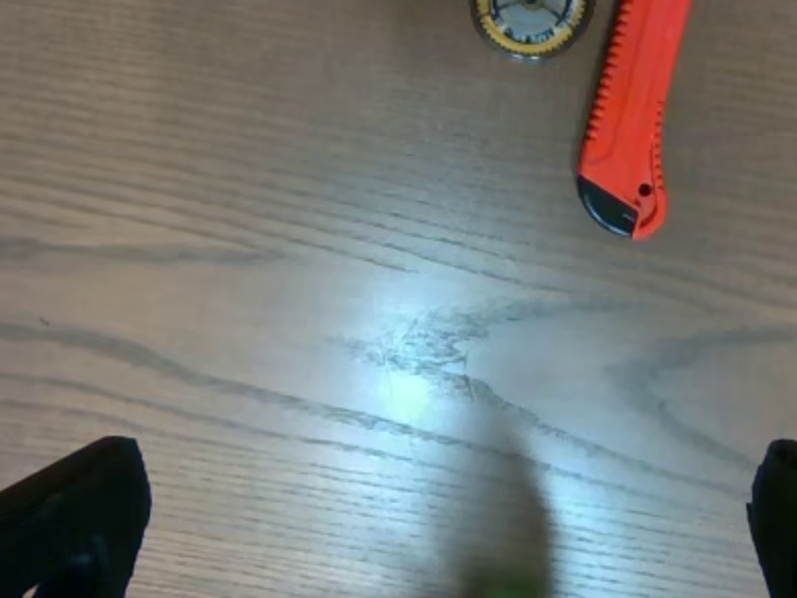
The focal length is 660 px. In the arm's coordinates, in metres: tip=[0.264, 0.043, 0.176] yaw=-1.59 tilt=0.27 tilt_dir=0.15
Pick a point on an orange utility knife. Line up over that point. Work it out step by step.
Orange utility knife: pixel (621, 167)
Where the gripper would land: (460, 239)
Gap right in the picture ~ 0.062 m
Gap up in the picture ~ 0.033 m
Picture right, in the arm's axes = (cos(yaw), sin(yaw)) = (cos(-1.59), sin(-1.59)) = (-0.019, -1.000)
Picture up, in the arm's axes = (-sin(yaw), cos(yaw)) = (1.000, -0.019)
Move = gap right * picture right + gap up * picture up = 0.062 * (-0.019, -1.000) + 0.033 * (1.000, -0.019) = (0.032, -0.063) m
New position = tip + move = (0.264, 0.043) + (0.032, -0.063) = (0.296, -0.020) m
Length of the move = sqrt(0.032**2 + (-0.063)**2) = 0.071 m
Lined up before the move (within 0.02 m)? 0.071 >= 0.02, so no
